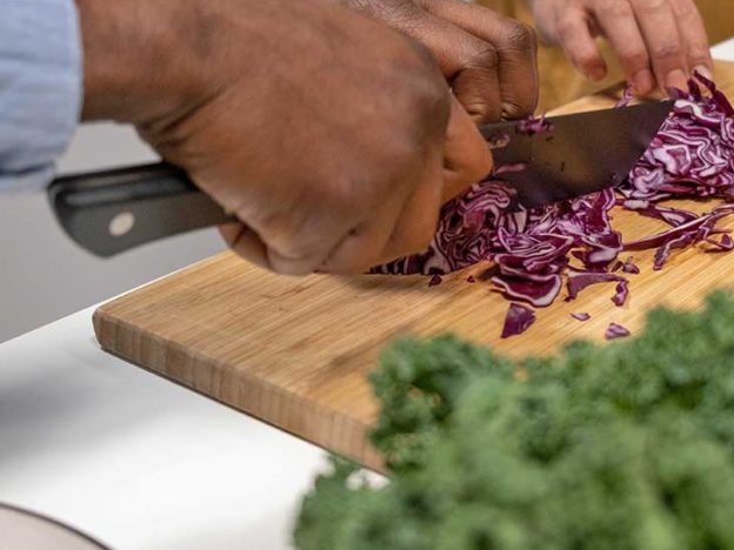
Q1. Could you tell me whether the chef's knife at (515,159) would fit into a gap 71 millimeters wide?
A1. Yes

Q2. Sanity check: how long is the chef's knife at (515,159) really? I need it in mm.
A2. I make the chef's knife at (515,159) about 289 millimeters.

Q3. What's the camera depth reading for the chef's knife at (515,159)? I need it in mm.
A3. I'd say 926 millimeters.

